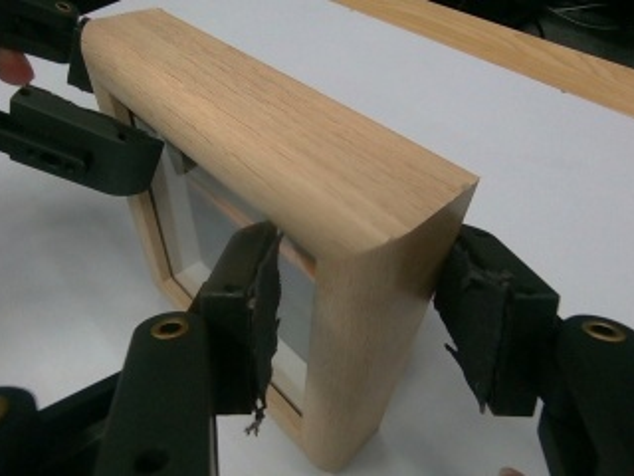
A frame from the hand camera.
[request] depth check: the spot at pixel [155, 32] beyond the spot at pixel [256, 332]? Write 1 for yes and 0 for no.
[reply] 1
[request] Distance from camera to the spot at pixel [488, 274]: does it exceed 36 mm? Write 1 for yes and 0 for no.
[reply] 1
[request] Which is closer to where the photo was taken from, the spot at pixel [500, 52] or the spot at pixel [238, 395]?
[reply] the spot at pixel [238, 395]
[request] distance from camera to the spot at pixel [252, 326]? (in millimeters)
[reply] 70 mm
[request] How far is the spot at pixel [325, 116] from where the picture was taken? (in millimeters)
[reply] 90 mm
